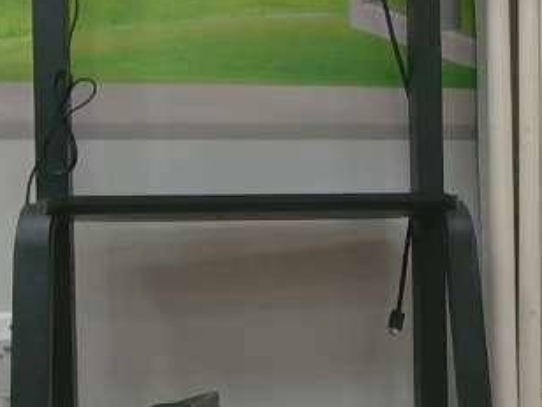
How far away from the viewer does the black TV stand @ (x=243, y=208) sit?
Roughly 82.0 centimeters from the viewpoint.
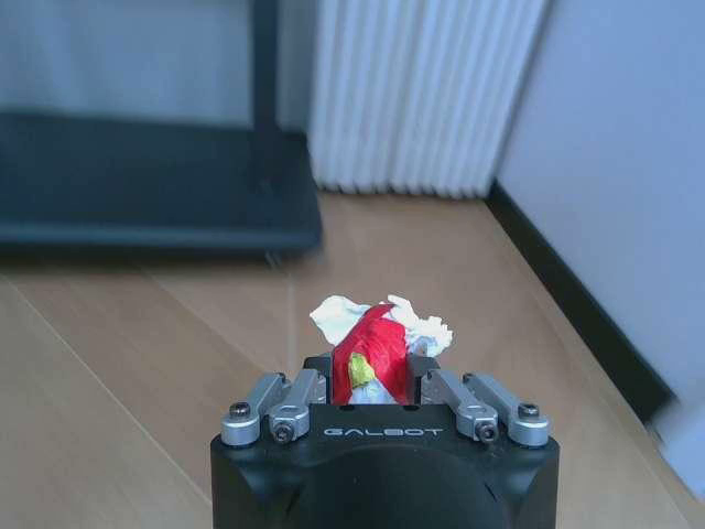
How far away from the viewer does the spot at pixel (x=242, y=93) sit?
Roughly 89.9 centimeters from the viewpoint.
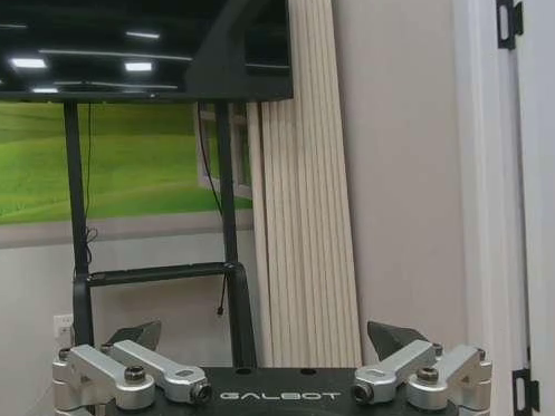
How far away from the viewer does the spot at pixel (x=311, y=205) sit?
Roughly 164.7 centimeters from the viewpoint.
